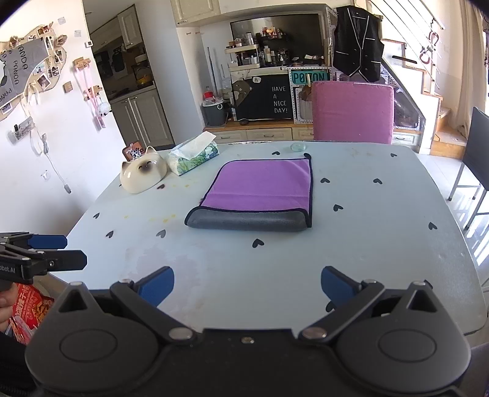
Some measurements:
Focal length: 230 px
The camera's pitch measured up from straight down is 52 degrees.
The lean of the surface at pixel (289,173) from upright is 87 degrees.
